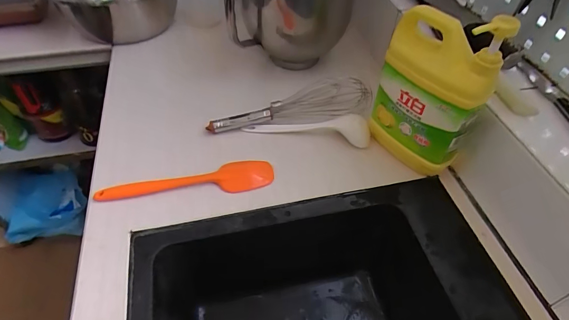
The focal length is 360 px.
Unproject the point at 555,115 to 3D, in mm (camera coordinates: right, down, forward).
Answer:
(399, -66, 523)

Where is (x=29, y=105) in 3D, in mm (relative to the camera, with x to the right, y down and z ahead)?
(-819, -174, 1142)

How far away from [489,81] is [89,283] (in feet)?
1.925

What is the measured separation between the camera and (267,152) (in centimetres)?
68.1

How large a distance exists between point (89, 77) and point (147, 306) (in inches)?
37.94

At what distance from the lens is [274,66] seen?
81.8 cm

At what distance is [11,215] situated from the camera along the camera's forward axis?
1.355 m

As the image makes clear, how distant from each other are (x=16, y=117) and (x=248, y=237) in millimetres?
1130

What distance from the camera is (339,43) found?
0.752 metres

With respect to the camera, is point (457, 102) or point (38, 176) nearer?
point (457, 102)

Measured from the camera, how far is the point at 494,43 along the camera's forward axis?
0.417 meters

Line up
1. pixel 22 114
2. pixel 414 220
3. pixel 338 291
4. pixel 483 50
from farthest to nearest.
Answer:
1. pixel 22 114
2. pixel 338 291
3. pixel 414 220
4. pixel 483 50

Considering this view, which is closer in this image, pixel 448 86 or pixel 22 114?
pixel 448 86

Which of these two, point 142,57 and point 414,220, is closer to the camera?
point 414,220

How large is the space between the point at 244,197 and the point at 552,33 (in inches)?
20.79

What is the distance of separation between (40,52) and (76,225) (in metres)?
0.744

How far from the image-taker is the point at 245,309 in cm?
61.1

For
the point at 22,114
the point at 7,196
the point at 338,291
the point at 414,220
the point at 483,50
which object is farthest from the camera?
the point at 7,196

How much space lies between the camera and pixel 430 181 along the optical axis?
0.571 metres

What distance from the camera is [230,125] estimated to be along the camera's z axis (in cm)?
63.4

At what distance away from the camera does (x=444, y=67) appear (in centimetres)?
45.9

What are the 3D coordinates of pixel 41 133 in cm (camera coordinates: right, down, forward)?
(-83.5, -9.2, 122.2)

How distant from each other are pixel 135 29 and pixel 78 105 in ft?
1.521
